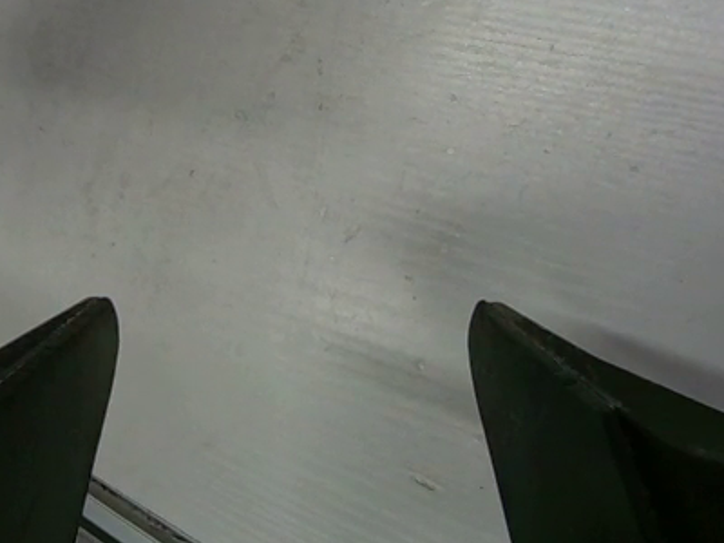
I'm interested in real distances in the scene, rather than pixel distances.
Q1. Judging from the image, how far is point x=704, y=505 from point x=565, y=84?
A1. 0.131 m

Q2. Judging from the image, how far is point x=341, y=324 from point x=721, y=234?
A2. 0.100 m

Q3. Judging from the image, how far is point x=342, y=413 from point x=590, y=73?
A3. 0.115 m

